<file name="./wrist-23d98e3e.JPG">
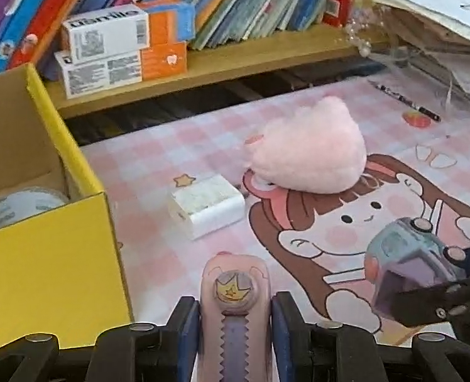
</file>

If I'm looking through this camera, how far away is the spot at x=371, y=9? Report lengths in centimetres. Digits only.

68.7

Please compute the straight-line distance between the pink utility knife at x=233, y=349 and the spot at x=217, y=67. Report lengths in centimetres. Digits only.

46.1

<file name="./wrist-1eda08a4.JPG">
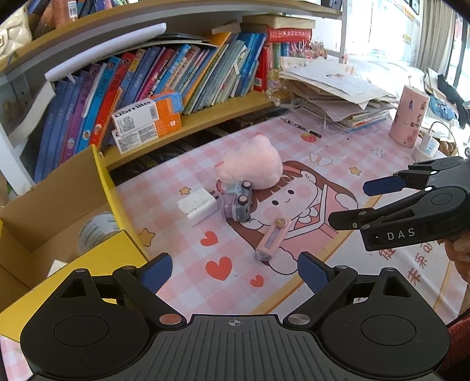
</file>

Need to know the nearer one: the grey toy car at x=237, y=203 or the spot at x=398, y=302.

spot at x=398, y=302

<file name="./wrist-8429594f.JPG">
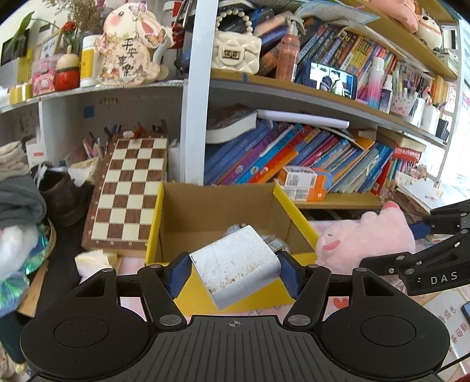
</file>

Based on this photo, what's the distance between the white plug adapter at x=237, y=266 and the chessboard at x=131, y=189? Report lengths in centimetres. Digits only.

34.3

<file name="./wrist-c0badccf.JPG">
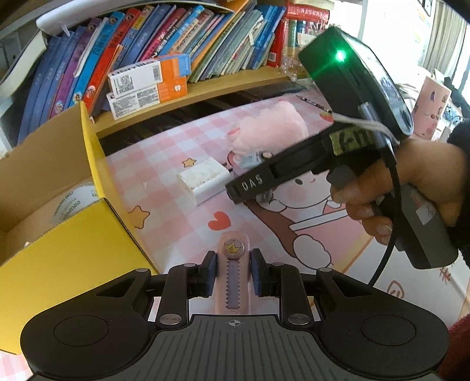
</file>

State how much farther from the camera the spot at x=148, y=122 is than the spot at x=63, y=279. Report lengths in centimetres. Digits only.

38.1

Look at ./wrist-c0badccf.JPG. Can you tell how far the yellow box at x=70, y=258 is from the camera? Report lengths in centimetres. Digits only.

10.9

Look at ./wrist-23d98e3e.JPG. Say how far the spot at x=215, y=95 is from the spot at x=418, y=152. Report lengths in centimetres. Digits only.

32.8

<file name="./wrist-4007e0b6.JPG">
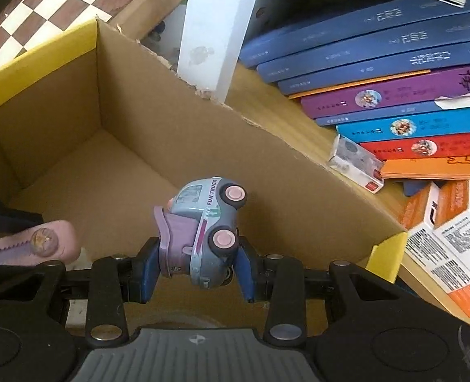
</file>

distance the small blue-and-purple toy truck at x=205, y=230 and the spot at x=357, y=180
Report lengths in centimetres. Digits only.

16.8

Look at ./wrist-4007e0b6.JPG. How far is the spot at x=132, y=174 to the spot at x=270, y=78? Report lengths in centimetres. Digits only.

15.8

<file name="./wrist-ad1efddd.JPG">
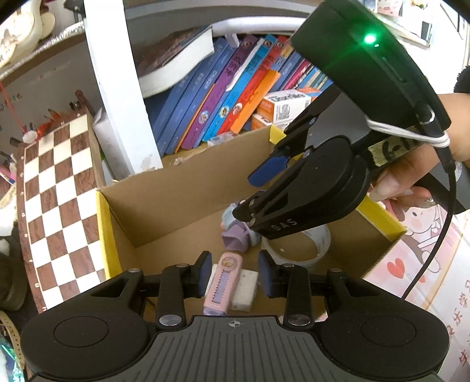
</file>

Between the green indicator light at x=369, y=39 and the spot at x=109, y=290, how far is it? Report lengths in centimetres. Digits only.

13.1

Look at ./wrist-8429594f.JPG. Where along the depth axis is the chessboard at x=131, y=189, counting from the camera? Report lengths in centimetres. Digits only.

39.7

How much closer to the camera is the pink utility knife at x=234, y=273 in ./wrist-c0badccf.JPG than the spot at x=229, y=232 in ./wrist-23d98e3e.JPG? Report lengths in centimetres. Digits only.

25.4

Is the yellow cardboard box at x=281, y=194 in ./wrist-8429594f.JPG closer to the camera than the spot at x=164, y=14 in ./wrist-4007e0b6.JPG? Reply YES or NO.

NO

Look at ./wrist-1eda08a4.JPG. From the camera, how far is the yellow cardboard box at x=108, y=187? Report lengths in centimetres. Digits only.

22.3

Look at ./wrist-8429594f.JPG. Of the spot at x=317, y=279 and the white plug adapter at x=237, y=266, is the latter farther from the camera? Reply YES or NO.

YES

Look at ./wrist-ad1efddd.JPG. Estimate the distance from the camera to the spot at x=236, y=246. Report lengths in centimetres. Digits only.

27.2

